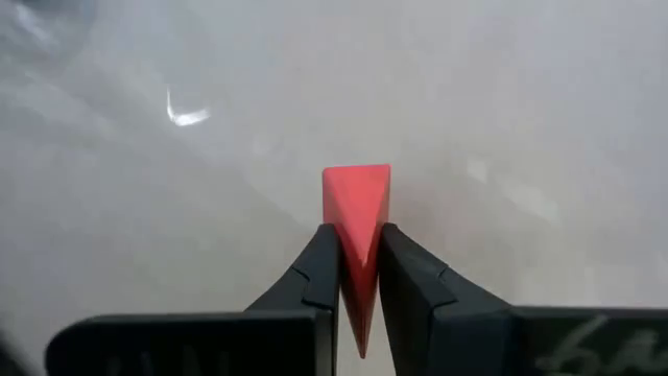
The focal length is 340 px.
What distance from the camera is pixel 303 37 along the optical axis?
0.20 meters

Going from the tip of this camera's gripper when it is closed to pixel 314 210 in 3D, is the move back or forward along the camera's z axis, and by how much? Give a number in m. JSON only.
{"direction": "forward", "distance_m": 0.084}

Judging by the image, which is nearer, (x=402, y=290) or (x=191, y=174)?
(x=402, y=290)

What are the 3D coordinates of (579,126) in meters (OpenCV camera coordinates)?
(0.121, -0.028, 0.163)

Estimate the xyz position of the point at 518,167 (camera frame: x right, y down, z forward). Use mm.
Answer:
(93, -9, 169)

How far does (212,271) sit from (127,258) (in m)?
0.06

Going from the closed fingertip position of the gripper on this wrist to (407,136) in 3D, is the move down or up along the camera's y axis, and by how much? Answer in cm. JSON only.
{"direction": "up", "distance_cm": 4.5}

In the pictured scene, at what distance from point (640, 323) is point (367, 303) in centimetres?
6.2

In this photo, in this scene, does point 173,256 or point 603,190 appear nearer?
point 603,190

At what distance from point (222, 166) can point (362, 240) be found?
5.51 inches

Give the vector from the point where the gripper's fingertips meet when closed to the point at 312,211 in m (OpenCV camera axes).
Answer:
(-0.022, -0.004, 0.084)

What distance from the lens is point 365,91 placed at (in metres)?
0.19

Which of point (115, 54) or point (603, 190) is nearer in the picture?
point (603, 190)

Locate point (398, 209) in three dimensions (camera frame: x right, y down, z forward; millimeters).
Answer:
(35, 13, 182)

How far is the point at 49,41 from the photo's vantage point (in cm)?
24.3

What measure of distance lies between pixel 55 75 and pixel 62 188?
0.08 m

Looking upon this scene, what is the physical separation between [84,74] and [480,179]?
26.7 centimetres

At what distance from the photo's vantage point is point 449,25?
0.18 m

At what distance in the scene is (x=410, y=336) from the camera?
0.231ft

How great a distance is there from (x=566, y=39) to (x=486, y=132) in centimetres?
5.9

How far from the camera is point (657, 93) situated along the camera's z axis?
0.514 ft

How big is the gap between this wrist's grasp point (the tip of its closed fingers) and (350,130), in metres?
0.10

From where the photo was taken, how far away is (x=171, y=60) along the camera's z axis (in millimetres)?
218

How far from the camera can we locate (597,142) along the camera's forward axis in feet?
0.53

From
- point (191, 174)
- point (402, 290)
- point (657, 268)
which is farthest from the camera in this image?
point (191, 174)

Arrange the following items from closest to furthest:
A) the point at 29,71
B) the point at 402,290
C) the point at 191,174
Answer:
the point at 402,290 < the point at 191,174 < the point at 29,71

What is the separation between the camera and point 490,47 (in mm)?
175
